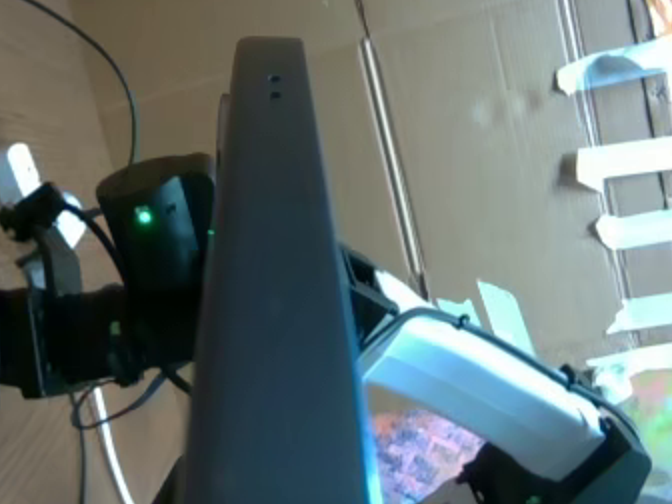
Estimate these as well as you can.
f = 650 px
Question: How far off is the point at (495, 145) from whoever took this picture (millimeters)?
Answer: Maybe 1066 millimeters.

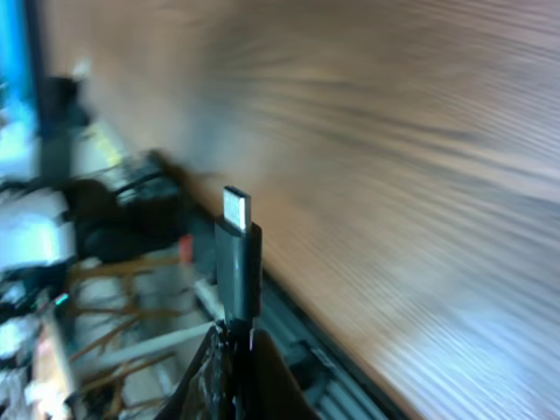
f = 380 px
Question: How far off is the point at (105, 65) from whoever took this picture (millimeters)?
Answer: Maybe 705 millimeters.

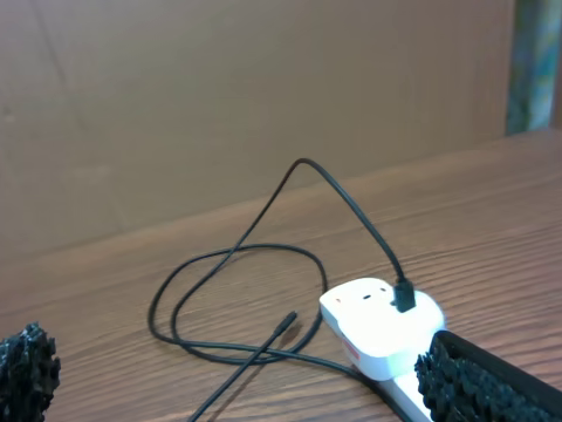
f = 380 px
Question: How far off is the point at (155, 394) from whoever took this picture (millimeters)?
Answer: Maybe 315 millimeters.

